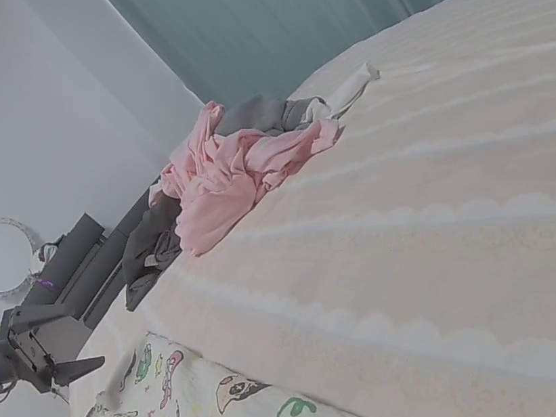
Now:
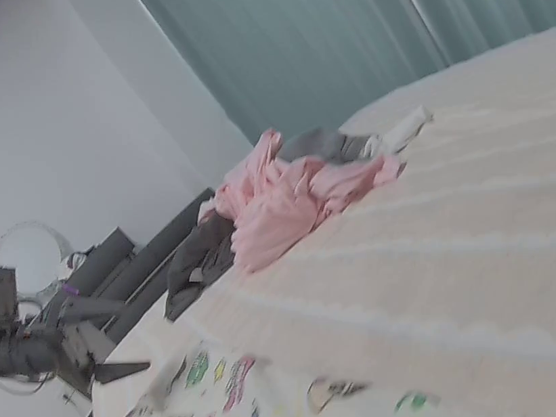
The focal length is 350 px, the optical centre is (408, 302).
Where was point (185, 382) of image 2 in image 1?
[135, 376]
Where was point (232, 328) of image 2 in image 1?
[177, 317]
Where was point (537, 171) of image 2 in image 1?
[461, 132]
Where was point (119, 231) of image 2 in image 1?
[86, 217]
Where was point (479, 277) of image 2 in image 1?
[382, 261]
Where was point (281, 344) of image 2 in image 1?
[211, 335]
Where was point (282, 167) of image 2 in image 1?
[219, 142]
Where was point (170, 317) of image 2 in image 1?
[130, 305]
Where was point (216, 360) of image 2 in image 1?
[156, 354]
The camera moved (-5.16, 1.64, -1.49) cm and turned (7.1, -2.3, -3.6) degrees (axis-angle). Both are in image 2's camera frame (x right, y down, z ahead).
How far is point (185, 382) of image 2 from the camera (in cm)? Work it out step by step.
In image 1: (135, 376)
Lens distortion: too large to triangulate
Estimated depth ~ 34.0 cm
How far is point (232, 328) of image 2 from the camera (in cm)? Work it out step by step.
In image 1: (177, 317)
Lens distortion: too large to triangulate
Estimated depth ~ 39.2 cm
